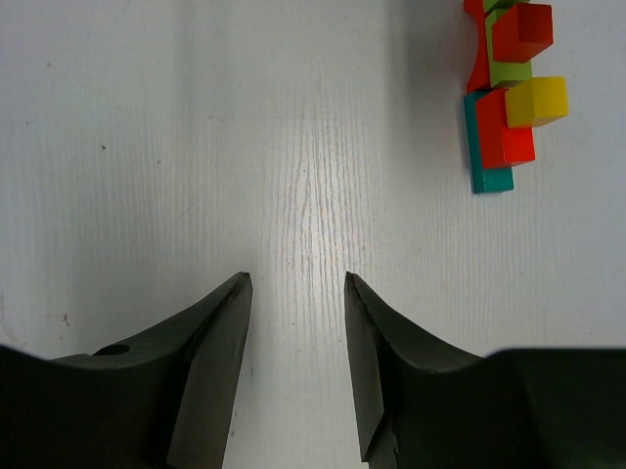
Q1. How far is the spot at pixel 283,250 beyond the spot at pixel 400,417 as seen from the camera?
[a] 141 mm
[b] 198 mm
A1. [b] 198 mm

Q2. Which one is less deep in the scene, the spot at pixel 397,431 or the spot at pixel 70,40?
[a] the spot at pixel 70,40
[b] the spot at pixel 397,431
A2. [b] the spot at pixel 397,431

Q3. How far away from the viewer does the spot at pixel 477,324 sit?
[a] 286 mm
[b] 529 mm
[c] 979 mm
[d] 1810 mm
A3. [a] 286 mm

